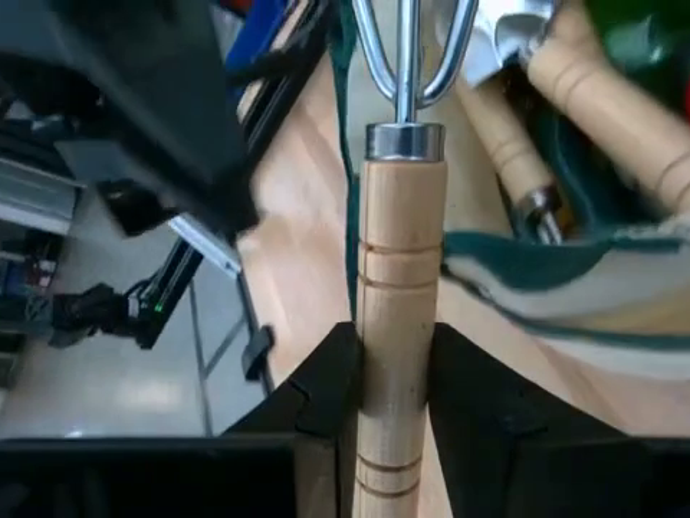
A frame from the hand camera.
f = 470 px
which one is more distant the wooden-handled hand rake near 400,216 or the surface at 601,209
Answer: the surface at 601,209
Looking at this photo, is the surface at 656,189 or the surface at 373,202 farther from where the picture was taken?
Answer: the surface at 656,189
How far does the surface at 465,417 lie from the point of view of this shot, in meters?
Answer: 0.074 metres
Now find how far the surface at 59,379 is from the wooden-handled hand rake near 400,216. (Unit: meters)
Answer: 5.560 metres
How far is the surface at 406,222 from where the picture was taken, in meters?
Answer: 0.097 metres
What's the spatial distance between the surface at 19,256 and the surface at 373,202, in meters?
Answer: 5.947 metres
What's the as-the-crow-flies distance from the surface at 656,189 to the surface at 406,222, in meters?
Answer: 0.076 metres
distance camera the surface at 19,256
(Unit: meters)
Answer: 4.918 metres
